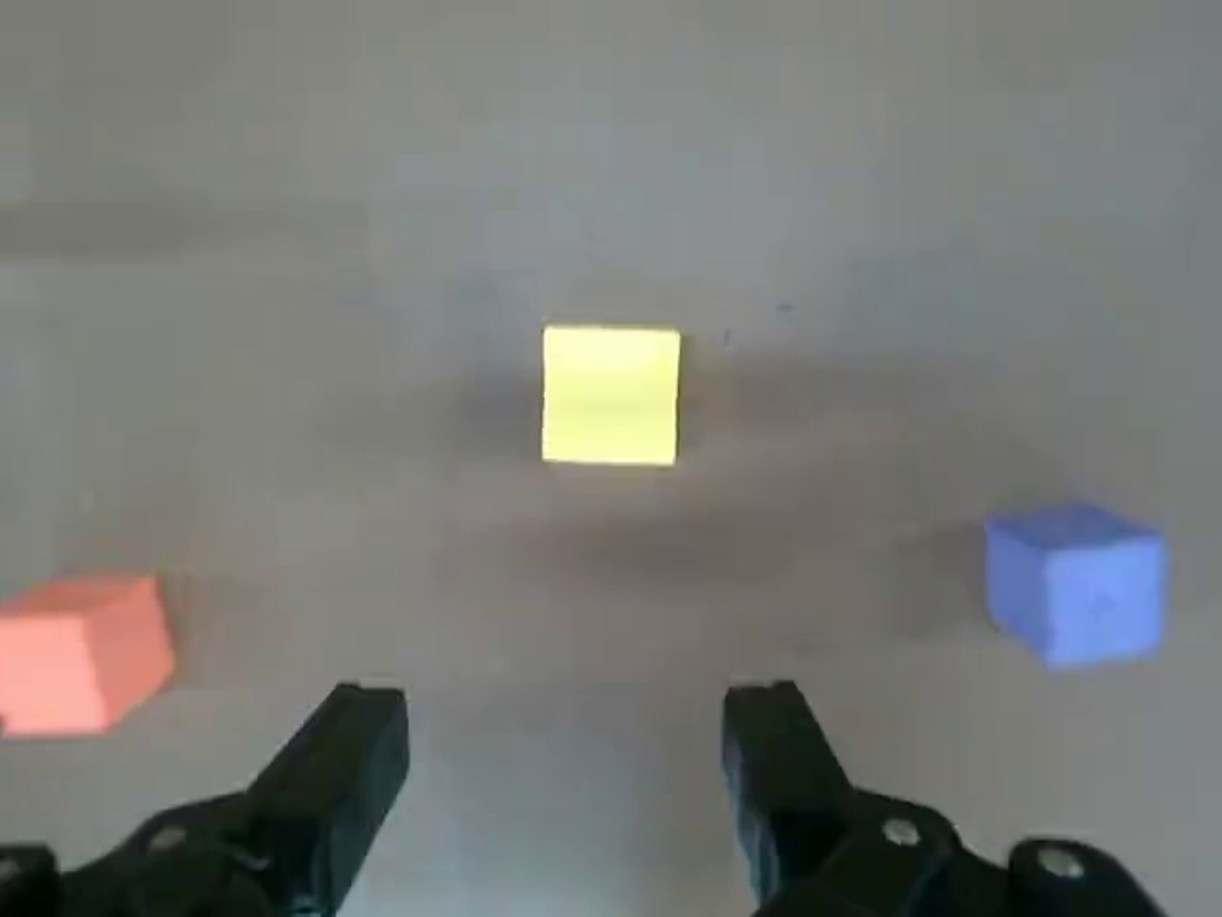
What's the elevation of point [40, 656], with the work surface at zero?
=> 2.6 inches
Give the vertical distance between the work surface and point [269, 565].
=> 0.0 inches
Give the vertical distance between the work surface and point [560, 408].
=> 2.4 inches
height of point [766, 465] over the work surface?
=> 0.0 inches
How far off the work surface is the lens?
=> 15.6 inches
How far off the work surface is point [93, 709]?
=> 2.6 inches
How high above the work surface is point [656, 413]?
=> 2.4 inches
